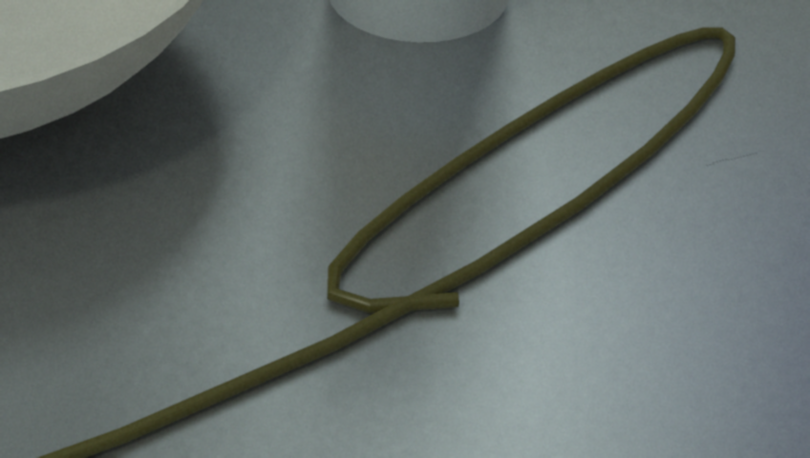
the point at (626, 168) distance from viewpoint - 42 cm
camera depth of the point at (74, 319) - 38 cm
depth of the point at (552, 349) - 38 cm
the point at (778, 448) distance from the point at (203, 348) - 14 cm
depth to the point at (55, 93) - 39 cm
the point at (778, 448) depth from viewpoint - 35 cm
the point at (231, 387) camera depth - 36 cm
